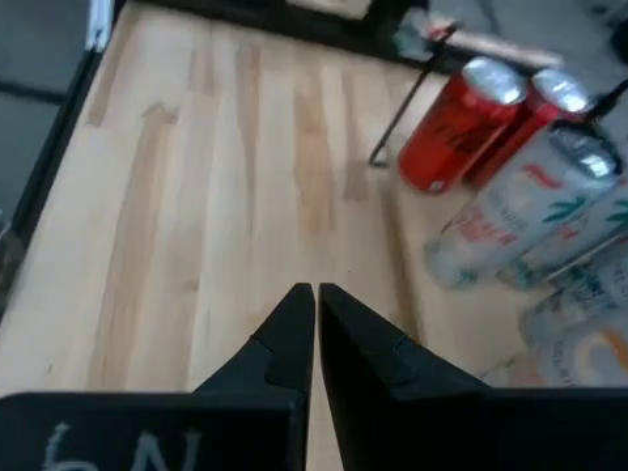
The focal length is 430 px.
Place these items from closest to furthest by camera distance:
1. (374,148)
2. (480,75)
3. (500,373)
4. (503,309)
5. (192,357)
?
1. (500,373)
2. (192,357)
3. (480,75)
4. (503,309)
5. (374,148)

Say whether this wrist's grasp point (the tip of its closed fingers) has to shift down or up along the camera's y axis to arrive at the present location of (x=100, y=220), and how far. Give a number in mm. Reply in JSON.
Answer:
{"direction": "up", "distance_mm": 31}

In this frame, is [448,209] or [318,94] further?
[318,94]

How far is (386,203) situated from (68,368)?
13.75 inches

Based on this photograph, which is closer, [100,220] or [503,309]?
[100,220]

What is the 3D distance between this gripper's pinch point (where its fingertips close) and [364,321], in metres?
0.028

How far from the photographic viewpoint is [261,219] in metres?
0.422

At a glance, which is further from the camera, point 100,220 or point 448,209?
point 448,209

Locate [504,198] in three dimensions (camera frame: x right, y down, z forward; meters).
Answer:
(0.135, -0.027, 0.313)

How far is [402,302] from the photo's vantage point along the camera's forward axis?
42.0 cm

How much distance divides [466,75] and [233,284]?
0.265 m

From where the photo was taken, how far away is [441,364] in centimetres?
6.8

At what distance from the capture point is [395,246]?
1.500 ft

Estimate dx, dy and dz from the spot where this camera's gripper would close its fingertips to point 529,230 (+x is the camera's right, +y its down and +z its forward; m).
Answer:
(0.154, -0.021, 0.211)

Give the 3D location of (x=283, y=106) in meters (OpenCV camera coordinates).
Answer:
(-0.039, -0.160, 0.527)

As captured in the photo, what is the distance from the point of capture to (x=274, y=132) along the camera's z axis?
1.629 feet

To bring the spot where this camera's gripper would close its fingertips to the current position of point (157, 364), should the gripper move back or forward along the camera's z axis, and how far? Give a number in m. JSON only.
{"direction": "forward", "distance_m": 0.207}

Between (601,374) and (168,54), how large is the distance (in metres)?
0.528

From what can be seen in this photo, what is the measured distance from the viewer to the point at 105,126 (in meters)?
0.424

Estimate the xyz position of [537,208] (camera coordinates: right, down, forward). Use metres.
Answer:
(0.152, -0.018, 0.301)

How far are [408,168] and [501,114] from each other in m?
0.100

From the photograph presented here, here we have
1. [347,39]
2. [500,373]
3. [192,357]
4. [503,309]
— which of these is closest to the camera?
[500,373]

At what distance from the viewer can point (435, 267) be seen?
0.389m

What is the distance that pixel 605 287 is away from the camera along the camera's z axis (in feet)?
1.045

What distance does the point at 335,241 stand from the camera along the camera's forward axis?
0.436 metres

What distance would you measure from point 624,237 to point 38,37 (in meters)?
0.641

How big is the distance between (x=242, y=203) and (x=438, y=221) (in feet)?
0.641
